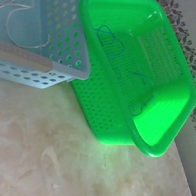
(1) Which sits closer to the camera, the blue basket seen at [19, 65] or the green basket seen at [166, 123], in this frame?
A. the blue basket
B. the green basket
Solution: A
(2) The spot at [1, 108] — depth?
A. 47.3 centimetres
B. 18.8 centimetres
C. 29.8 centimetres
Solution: C
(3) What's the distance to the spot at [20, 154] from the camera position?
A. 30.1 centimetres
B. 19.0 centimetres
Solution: A
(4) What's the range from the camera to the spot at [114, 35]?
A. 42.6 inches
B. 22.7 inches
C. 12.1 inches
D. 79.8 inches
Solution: B
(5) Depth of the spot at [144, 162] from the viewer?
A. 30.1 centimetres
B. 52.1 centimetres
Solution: B
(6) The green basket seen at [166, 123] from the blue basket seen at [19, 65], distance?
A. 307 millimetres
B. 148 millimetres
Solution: A
